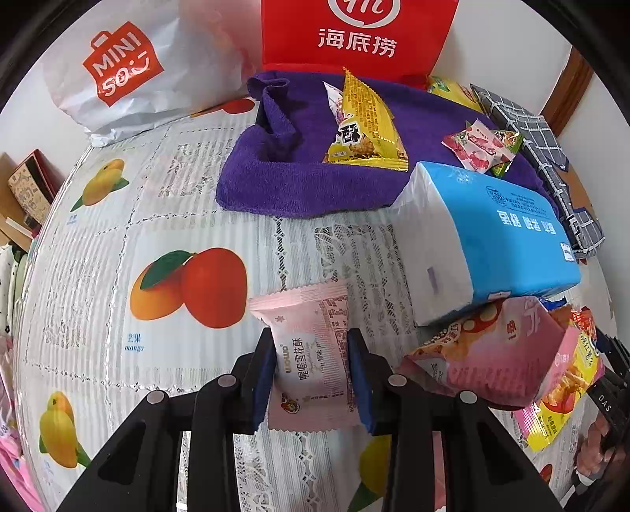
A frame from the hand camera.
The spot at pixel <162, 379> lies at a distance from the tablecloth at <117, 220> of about 13.7 cm.
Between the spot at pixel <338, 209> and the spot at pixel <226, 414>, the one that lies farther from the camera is the spot at pixel <338, 209>.
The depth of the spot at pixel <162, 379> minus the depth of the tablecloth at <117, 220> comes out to -4.2 cm.
